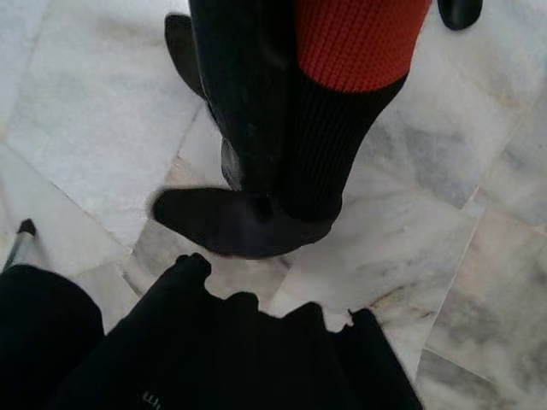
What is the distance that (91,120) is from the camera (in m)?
0.633

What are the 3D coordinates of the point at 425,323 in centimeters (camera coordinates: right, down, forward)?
(31.7, 24.2, 71.7)

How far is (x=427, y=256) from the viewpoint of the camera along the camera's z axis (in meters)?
0.676

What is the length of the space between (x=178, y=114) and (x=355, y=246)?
417mm

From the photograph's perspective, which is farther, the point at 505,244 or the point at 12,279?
the point at 505,244

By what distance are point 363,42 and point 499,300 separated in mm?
805

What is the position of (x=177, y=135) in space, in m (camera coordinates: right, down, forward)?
(-0.181, -0.137, 0.632)

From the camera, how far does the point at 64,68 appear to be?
616 mm

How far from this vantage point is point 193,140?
2.075 feet

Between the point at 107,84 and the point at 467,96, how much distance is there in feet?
2.128

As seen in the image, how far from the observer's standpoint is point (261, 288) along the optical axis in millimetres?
696

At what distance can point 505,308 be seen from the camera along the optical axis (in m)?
0.708

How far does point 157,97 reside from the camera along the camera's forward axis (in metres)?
0.620

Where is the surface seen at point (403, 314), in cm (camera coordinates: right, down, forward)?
(26.9, 22.1, 71.1)

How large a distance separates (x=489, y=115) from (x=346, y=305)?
0.446 meters

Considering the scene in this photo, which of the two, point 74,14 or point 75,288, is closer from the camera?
point 75,288

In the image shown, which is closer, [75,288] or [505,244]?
[75,288]

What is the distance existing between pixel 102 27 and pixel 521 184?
2.681 ft

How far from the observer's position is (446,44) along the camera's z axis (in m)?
0.583

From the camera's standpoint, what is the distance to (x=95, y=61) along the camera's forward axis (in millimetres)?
611

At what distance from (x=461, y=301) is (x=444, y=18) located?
21.01 inches
